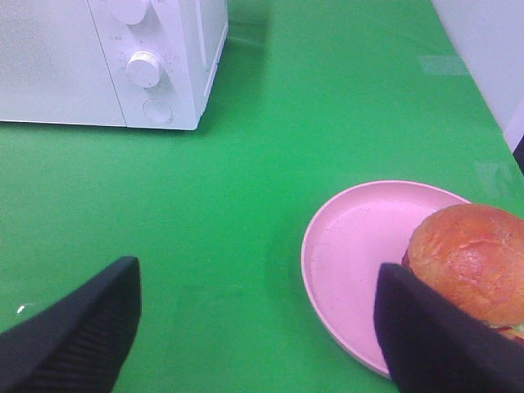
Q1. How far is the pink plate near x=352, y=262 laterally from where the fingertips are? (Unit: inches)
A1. 3.7 inches to the right, approximately.

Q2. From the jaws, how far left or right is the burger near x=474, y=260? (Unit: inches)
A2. Best guess: 6.0 inches to the right.

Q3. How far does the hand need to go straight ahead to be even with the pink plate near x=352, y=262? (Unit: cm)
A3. Approximately 24.6 centimeters.

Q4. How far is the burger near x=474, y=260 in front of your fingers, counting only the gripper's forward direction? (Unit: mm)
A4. I'd say 149 millimeters.

